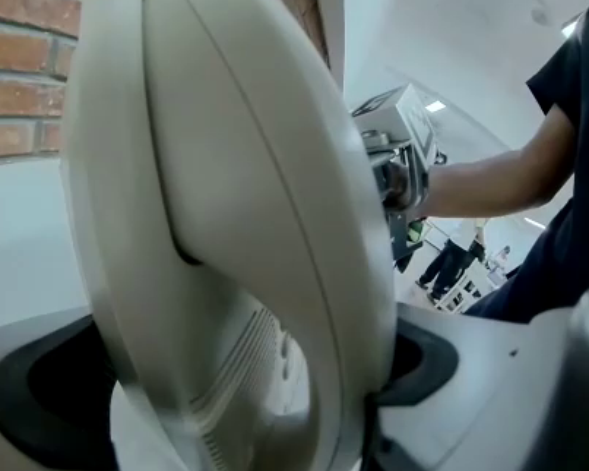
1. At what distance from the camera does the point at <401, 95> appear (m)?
0.166m
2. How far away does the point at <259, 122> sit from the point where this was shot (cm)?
4.4cm
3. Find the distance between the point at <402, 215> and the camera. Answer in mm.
213mm
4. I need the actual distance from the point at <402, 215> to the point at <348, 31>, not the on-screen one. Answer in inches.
41.2in
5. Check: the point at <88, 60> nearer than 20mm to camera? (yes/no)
no
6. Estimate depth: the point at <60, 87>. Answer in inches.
5.6in
